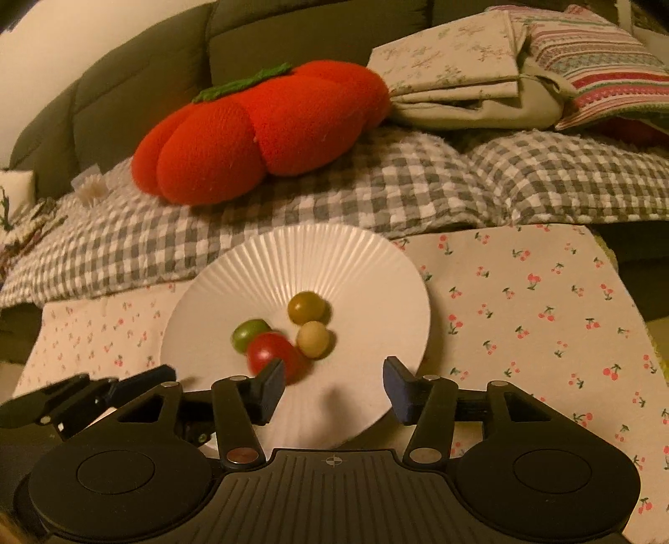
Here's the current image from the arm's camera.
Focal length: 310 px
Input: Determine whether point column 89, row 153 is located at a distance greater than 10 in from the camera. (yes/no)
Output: yes
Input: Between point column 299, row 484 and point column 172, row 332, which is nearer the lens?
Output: point column 299, row 484
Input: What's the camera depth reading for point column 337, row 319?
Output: ~9.9 in
